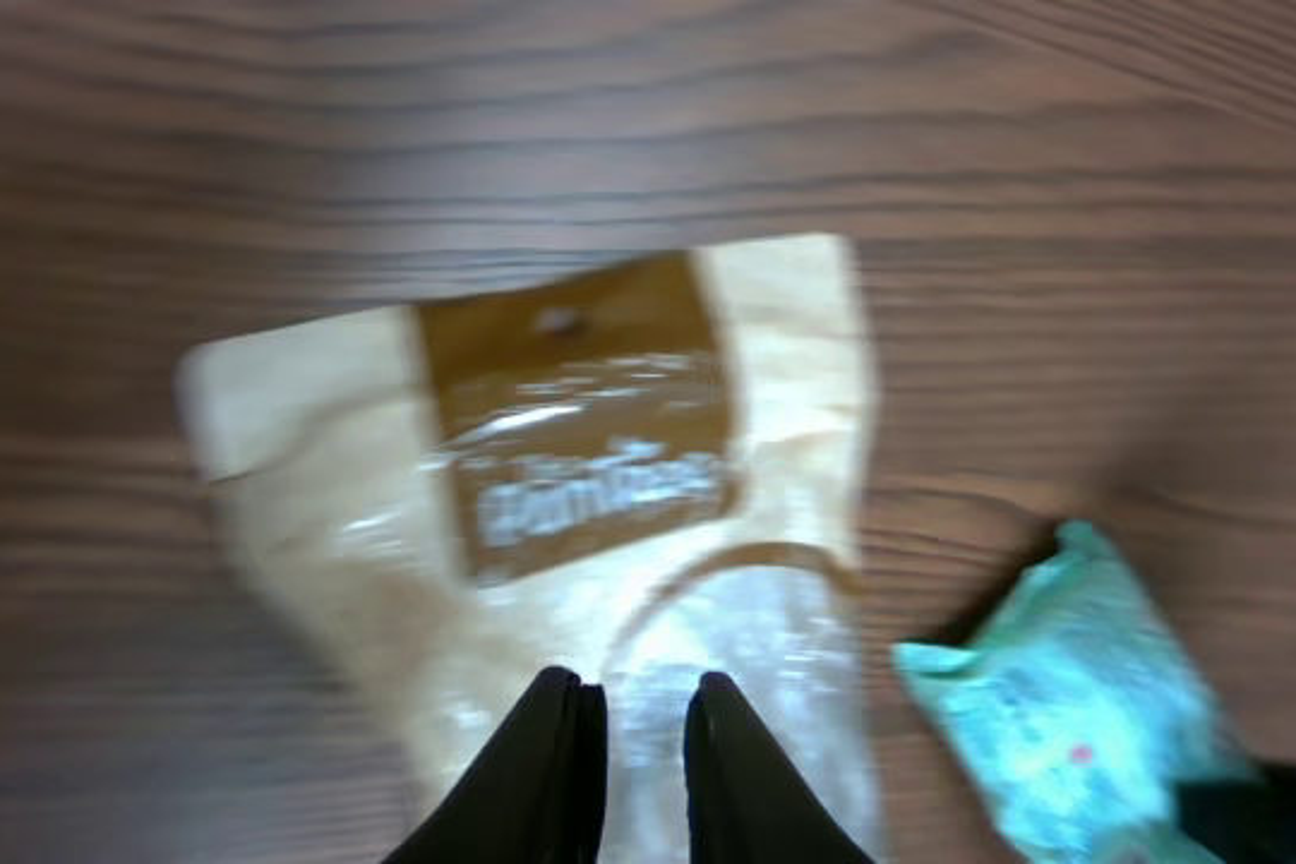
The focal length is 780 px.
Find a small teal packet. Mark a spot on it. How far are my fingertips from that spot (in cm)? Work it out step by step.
Where the fingertips would meet: pixel (624, 710), depth ≈ 9.5 cm
Small teal packet: pixel (1071, 706), depth ≈ 22.3 cm
Ahead = object depth - fingertip depth = 22.3 - 9.5 = 12.8 cm
Right of the fingertips ≈ 12.8 cm
Down from the fingertips ≈ 4.5 cm
Total distance = √(ahead² + right² + down²) = √(12.8² + 12.8² + 4.5²) = 18.7 cm
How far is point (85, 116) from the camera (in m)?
0.145
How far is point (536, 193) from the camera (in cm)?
17.5
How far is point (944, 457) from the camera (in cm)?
22.6
